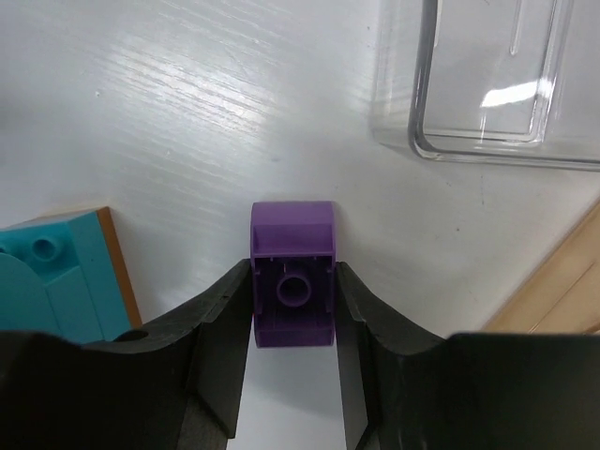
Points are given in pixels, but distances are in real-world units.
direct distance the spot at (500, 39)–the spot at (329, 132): 0.076 meters
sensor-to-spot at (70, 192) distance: 0.150 meters
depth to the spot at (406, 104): 0.147 meters
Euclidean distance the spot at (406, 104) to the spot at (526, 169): 0.059 meters
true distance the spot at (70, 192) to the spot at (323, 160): 0.105 meters
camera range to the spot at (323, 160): 0.151 meters
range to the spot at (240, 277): 0.122 meters
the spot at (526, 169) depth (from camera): 0.155 meters
